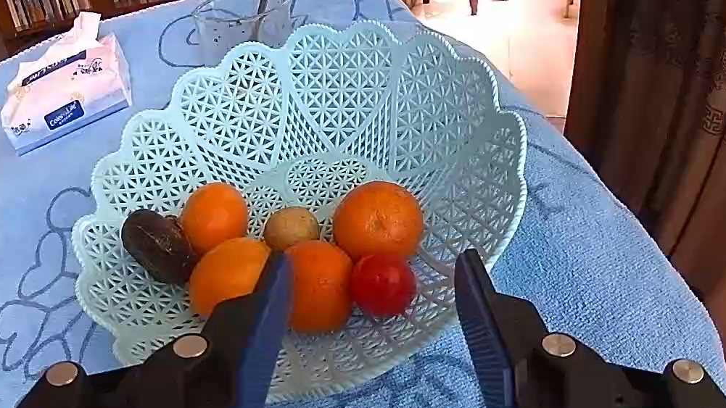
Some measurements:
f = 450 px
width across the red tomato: 25 mm
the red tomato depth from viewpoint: 160 mm
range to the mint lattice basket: 271 mm
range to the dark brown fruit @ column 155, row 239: 177 mm
